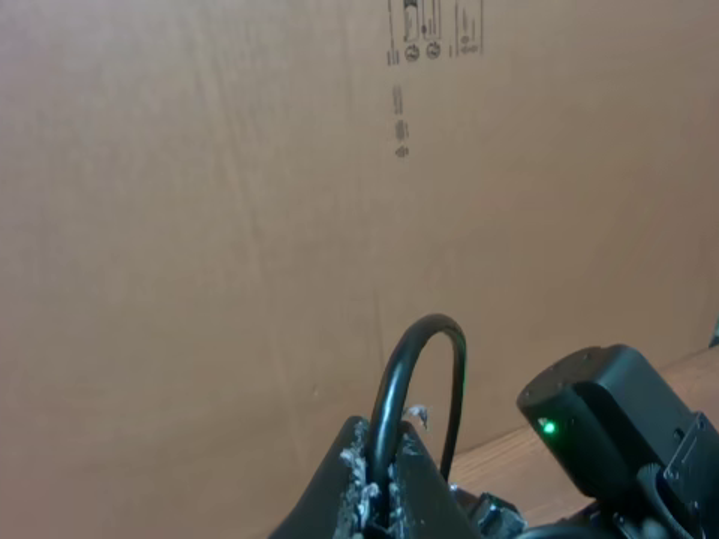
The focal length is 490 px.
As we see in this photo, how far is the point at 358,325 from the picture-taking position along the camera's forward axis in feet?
2.063

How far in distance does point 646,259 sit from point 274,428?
24.65 inches

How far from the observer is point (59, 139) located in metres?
0.446

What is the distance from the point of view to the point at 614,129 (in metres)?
0.628

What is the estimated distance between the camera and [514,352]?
74.6cm

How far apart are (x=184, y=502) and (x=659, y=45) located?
2.821ft

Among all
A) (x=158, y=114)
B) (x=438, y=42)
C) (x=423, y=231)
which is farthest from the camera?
(x=423, y=231)

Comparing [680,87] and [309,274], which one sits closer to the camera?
[309,274]

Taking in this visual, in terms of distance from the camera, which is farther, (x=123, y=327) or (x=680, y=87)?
(x=680, y=87)

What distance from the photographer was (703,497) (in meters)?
0.217

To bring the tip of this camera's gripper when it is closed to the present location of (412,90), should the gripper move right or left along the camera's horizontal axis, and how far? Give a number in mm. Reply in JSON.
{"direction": "right", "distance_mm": 54}

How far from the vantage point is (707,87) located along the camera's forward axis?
2.127 feet

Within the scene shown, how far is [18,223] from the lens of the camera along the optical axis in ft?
1.518

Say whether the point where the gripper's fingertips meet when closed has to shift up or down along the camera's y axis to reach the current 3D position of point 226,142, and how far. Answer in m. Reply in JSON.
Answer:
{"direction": "up", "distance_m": 0.159}

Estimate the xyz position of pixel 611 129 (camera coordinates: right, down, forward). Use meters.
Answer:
(0.336, -0.187, 0.626)

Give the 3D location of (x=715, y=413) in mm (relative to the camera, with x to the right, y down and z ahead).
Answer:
(610, 248, 792)

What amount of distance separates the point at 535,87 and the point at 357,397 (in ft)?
1.518

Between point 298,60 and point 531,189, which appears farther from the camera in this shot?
point 531,189

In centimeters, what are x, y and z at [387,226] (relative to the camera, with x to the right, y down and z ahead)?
(3.4, -5.1, 58.3)

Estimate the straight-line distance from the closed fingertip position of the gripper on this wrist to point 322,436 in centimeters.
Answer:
63.0

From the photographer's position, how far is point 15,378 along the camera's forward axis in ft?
1.708

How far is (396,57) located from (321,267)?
0.244 m

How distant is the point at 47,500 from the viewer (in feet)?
1.943

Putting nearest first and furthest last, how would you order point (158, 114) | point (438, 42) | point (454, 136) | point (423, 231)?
point (158, 114), point (438, 42), point (454, 136), point (423, 231)

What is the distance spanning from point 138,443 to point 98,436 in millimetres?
46

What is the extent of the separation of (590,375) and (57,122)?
0.468 meters

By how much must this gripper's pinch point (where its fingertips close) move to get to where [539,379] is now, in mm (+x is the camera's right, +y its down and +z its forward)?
(103, 31, 187)
